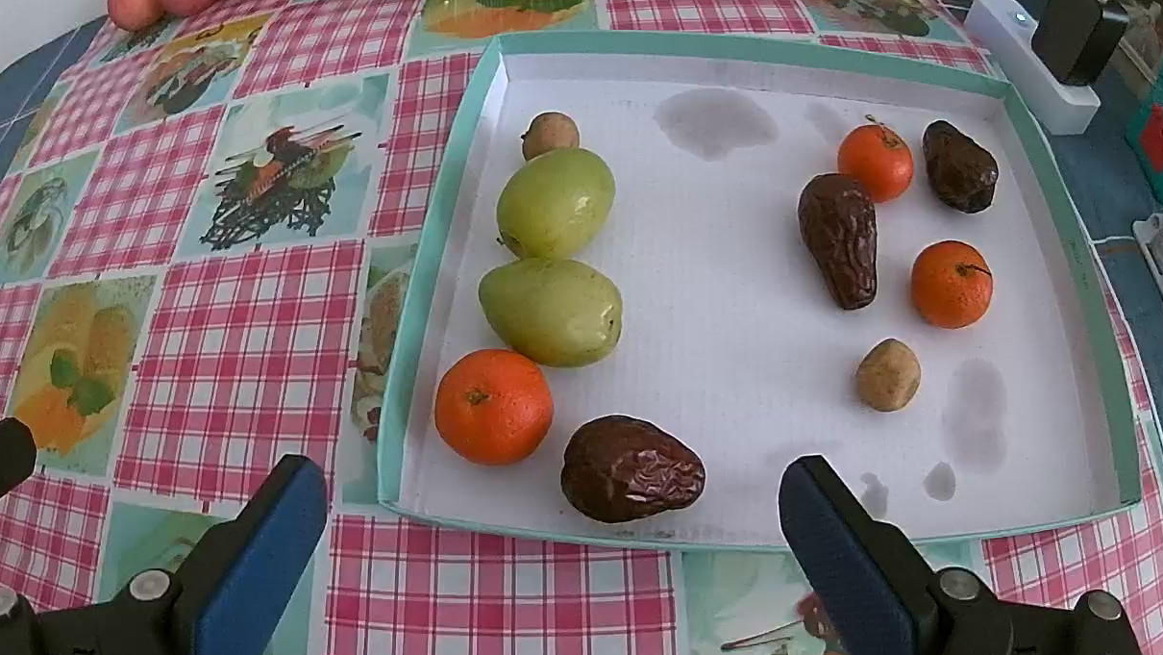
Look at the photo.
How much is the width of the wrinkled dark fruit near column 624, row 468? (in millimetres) approx. 46 millimetres
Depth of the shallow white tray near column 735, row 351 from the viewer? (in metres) approx. 0.219 metres
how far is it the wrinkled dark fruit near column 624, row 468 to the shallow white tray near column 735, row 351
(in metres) approx. 0.073 metres
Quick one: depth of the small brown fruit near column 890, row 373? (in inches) approx. 7.3 inches
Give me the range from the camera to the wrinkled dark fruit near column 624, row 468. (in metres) approx. 0.174 metres
